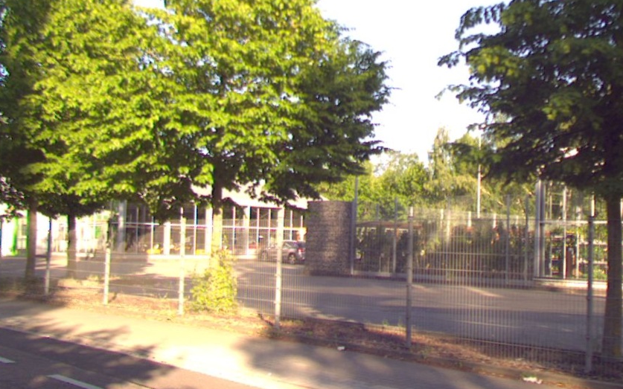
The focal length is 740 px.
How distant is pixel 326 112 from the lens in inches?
468

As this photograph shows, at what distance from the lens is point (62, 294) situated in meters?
15.4

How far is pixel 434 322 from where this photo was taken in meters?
12.1

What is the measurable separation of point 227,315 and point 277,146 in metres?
2.67

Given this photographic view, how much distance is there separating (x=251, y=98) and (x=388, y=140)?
3.60 m

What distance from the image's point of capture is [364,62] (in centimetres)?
1293

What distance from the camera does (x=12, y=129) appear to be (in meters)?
19.3

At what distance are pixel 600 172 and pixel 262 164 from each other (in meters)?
7.24

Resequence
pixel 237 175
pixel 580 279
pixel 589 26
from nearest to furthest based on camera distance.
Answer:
pixel 589 26
pixel 237 175
pixel 580 279

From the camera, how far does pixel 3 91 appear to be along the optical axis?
16.8m

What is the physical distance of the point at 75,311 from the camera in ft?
40.8

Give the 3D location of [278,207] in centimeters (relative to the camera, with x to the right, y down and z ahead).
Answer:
(-48, 19, 1114)

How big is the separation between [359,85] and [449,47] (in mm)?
2717

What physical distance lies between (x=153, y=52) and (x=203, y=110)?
1970 millimetres

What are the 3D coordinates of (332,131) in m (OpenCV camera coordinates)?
(0.38, -1.09, 13.19)

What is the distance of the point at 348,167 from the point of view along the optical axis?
11.9 meters

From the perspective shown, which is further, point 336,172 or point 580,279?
point 580,279

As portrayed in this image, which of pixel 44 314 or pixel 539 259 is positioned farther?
pixel 539 259

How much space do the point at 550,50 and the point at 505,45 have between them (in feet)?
3.26

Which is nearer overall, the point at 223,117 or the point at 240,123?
the point at 240,123

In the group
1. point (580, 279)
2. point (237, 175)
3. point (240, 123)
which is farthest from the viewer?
point (580, 279)

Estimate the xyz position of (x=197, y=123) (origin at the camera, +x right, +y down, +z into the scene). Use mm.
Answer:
(-1732, -1051, 11647)

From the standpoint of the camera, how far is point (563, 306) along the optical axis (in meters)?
16.6
